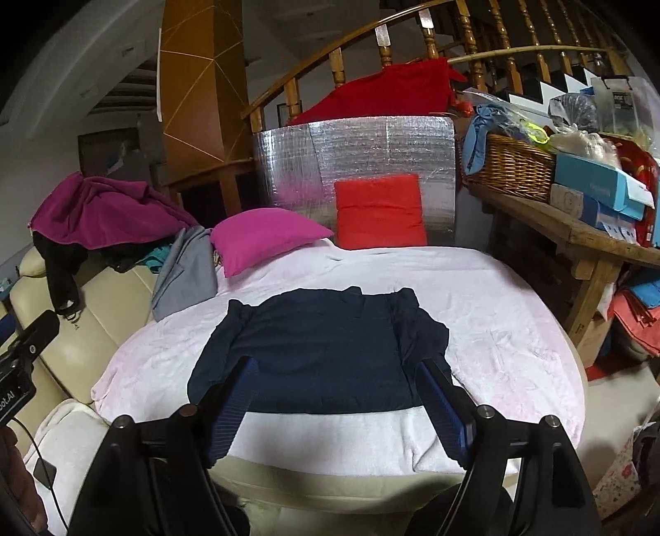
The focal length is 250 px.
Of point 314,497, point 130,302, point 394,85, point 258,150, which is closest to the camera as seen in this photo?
point 314,497

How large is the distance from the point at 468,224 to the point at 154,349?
1401 millimetres

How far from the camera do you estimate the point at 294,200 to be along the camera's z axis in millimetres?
1212

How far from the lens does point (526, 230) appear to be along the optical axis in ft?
2.930

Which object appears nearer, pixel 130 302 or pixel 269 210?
pixel 130 302

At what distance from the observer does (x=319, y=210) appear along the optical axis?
1.231 m

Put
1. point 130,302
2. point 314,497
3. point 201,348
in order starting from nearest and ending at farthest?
1. point 314,497
2. point 201,348
3. point 130,302

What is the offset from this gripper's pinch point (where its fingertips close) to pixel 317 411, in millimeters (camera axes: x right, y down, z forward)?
(-27, 160, 242)

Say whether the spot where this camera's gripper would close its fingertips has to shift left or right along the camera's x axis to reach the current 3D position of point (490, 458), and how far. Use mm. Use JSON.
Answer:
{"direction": "right", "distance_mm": 44}

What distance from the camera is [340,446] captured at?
0.323 metres

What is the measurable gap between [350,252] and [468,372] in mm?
645

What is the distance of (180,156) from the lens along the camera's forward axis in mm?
907

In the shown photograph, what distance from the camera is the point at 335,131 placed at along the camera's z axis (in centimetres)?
100.2

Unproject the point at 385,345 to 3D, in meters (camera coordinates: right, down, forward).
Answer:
(0.092, 0.101, 0.434)

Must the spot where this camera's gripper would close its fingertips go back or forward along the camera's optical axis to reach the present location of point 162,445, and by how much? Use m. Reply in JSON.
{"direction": "back", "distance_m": 0.073}

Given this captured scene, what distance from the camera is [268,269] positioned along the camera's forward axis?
851 mm

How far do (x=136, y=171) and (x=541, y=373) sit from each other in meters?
4.736

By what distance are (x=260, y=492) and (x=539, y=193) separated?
108.2cm

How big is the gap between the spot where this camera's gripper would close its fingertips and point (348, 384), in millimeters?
266

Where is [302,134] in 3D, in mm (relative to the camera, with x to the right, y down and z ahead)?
(-150, -725, 1025)

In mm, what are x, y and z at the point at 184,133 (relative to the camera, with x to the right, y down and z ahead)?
(-686, -711, 847)

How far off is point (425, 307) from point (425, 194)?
73.6 cm

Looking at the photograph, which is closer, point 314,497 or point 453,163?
point 314,497

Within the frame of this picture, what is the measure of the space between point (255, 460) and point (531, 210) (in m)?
0.873

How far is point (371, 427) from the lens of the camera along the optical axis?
34.1 centimetres

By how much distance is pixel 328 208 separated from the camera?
47.93 inches

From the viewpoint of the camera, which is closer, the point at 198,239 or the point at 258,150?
the point at 198,239
